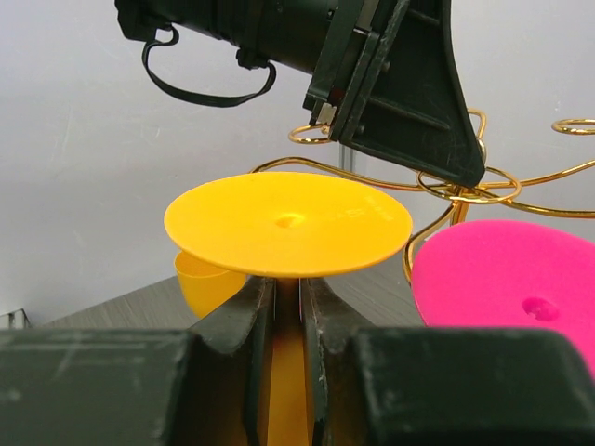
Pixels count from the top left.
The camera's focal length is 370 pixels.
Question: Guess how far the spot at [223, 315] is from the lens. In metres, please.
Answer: 0.091 metres

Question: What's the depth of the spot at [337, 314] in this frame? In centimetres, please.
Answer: 9.0 centimetres

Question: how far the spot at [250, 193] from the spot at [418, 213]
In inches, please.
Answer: 28.7 inches

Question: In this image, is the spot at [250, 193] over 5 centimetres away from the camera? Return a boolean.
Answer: True

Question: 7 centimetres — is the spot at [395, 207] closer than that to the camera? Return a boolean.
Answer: False

